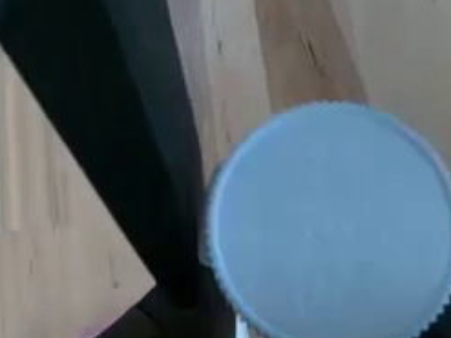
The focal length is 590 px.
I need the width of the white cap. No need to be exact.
26 millimeters
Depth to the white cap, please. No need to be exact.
59 millimeters
